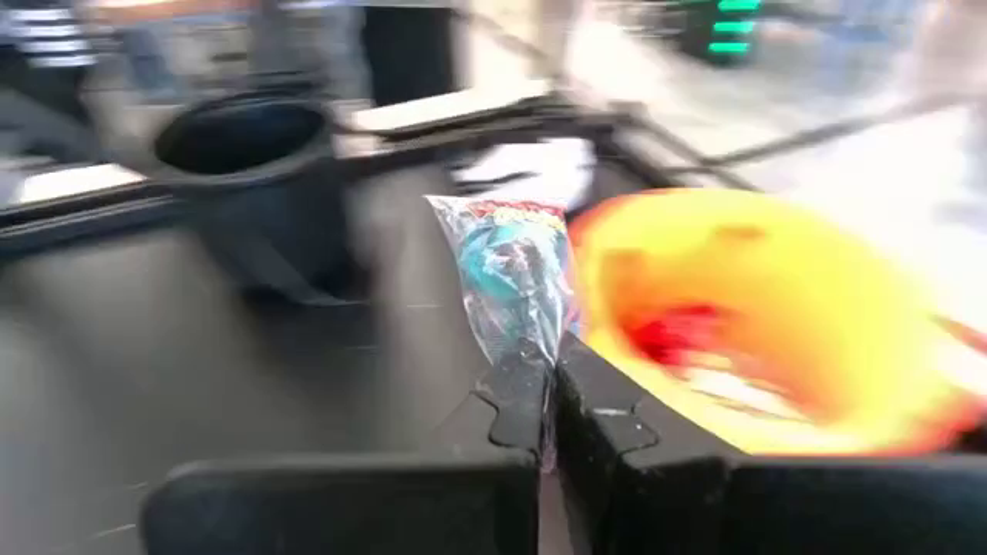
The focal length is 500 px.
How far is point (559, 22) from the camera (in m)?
2.83
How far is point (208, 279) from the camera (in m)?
0.48
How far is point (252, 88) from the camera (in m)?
0.48
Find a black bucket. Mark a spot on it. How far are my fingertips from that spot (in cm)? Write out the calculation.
Where the fingertips would meet: pixel (543, 360), depth ≈ 10.9 cm
Black bucket: pixel (244, 156), depth ≈ 47.9 cm
Forward = object depth - fingertip depth = 47.9 - 10.9 = 37.0 cm
Right of the fingertips ≈ -25.1 cm
Down from the fingertips ≈ -13.3 cm
Distance = √(forward² + right² + down²) = √(37.0² + (-25.1)² + (-13.3)²) = 46.6 cm
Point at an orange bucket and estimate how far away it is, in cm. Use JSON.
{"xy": [810, 378], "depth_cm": 30.0}
